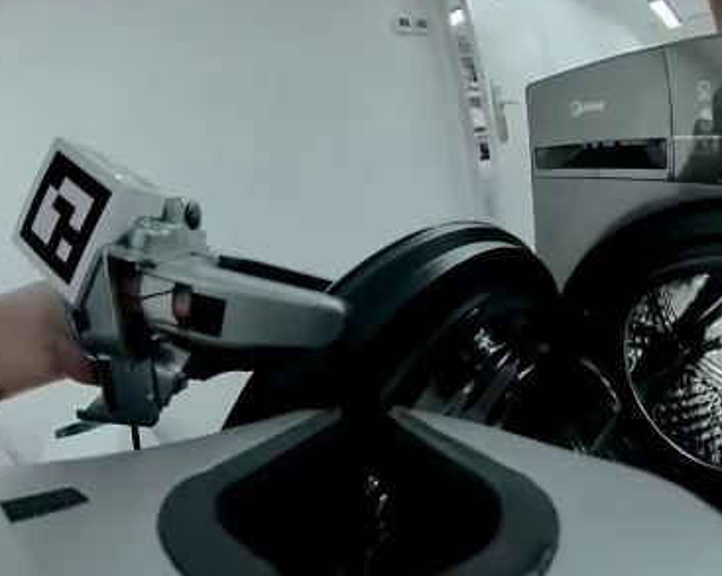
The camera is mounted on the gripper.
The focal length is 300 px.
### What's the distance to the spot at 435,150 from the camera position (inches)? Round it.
55 in

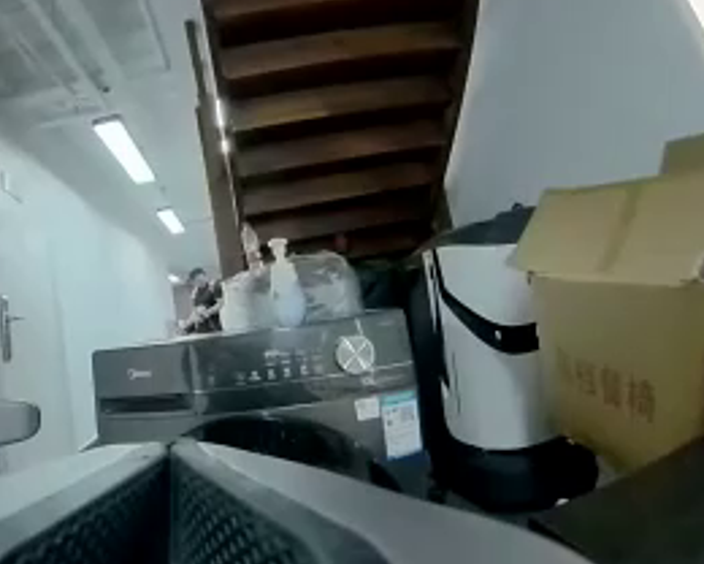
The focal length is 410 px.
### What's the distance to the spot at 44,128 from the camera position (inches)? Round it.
85 in

